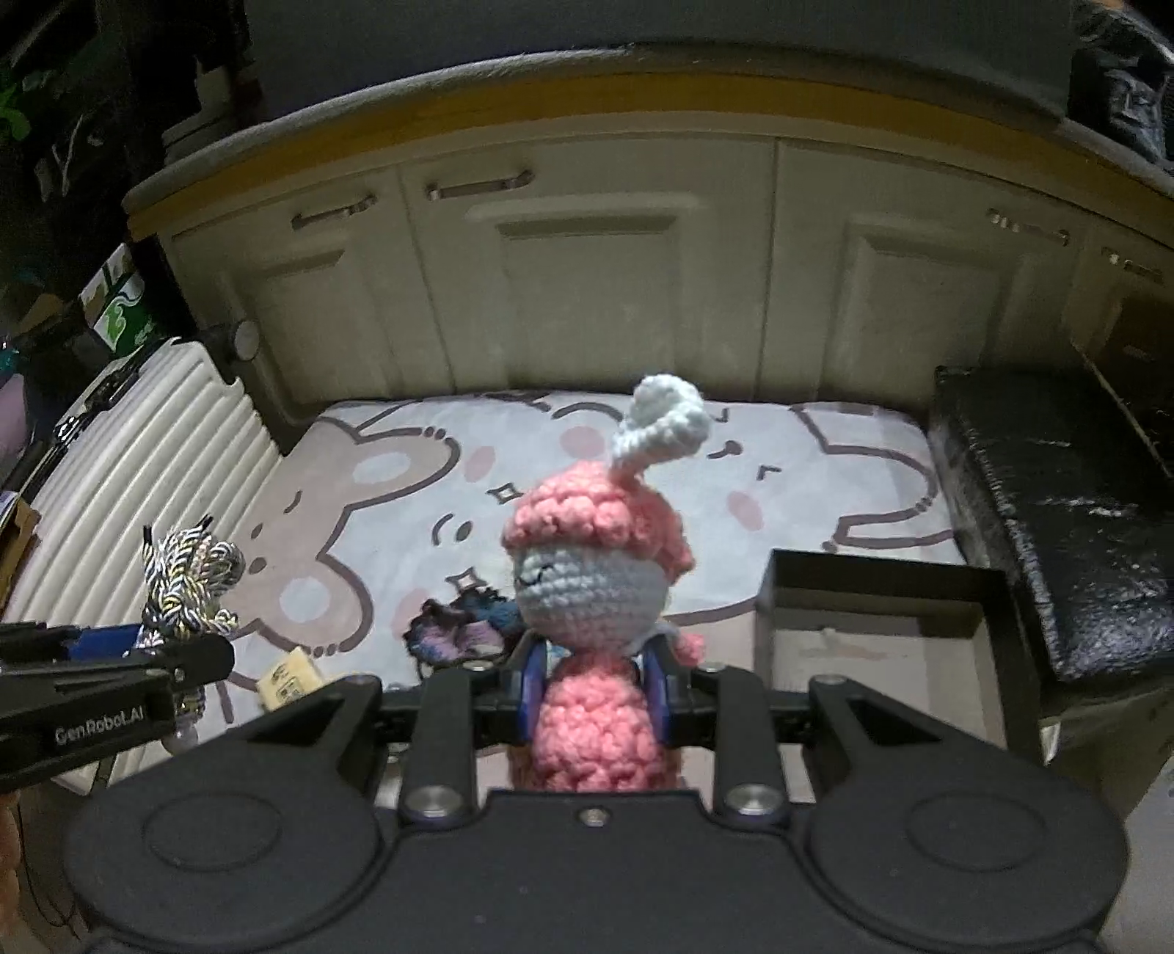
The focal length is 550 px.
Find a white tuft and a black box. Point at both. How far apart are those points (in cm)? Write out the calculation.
White tuft: at (666, 422), depth ≈ 10.7 cm
Black box: at (927, 634), depth ≈ 37.4 cm
Difference across the image ≈ 27.3 cm
Depth difference = 37.4 - 10.7 = 26.7 cm
Straight-line distance = sqrt(difference across the image^2 + depth difference^2) = sqrt(27.3^2 + 26.7^2) = 38.2 cm
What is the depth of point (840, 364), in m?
0.539
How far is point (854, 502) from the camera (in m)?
0.474
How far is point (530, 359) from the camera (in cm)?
57.9
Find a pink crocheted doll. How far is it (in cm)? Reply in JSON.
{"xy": [596, 544], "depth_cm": 11.8}
